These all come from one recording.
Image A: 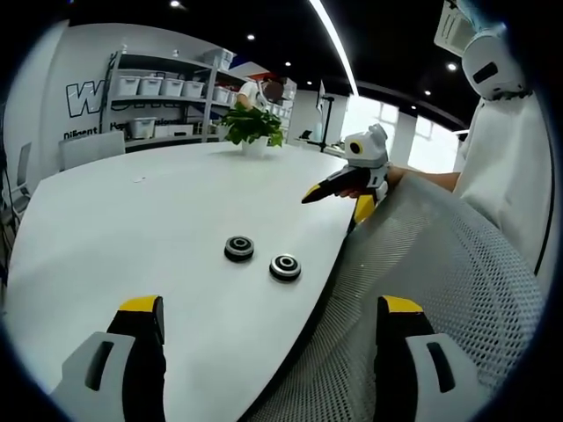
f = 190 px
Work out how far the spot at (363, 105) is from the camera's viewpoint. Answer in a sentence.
In camera coordinates, the spot at (363, 105) has a depth of 435cm.
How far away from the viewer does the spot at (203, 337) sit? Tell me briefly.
The spot at (203, 337) lies at roughly 15cm from the camera.
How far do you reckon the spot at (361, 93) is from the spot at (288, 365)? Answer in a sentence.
The actual distance between the spot at (361, 93) and the spot at (288, 365) is close to 601cm.
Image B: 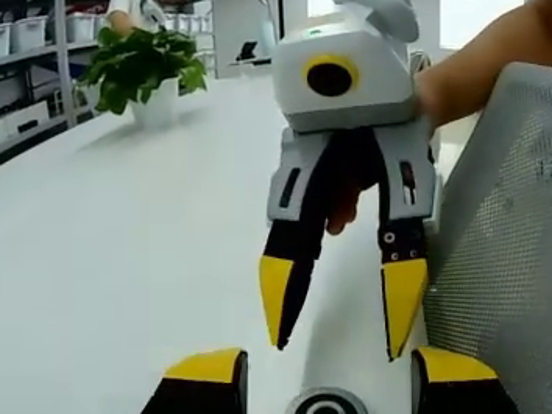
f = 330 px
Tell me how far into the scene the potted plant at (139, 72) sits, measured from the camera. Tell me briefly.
The potted plant at (139, 72) is at a depth of 74cm.
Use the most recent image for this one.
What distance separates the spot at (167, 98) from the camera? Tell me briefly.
The spot at (167, 98) sits 83cm from the camera.
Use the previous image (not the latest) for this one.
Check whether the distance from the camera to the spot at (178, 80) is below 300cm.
Yes.
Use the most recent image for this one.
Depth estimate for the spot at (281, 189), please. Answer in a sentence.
The spot at (281, 189) has a depth from the camera of 20cm.
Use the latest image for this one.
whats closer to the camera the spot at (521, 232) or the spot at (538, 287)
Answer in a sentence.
In the depth comparison of the spot at (521, 232) and the spot at (538, 287), the closer one is the spot at (538, 287).
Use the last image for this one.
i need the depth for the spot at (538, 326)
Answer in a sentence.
From where the picture was taken, the spot at (538, 326) is about 13cm away.
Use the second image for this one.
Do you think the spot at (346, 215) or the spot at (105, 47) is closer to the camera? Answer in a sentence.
In the comparison between the spot at (346, 215) and the spot at (105, 47), the closer to the camera is the spot at (346, 215).
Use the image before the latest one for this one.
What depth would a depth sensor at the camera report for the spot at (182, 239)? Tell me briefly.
The spot at (182, 239) sits 28cm from the camera.
